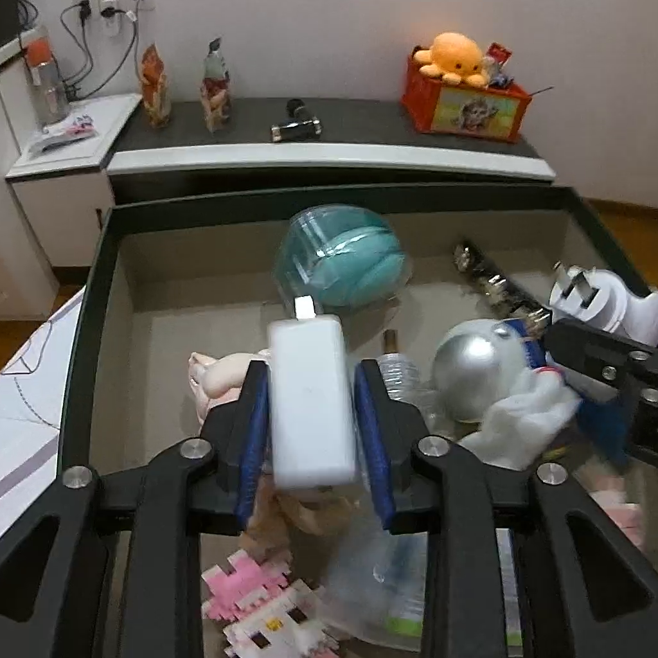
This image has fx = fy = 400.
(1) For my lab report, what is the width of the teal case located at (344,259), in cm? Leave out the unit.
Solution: 6.4
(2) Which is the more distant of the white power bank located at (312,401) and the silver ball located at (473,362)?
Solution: silver ball
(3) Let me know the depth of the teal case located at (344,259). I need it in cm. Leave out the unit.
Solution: 17.7
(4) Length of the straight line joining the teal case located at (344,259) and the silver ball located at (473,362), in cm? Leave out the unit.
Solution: 7.2
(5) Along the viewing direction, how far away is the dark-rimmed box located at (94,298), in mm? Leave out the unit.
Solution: 148
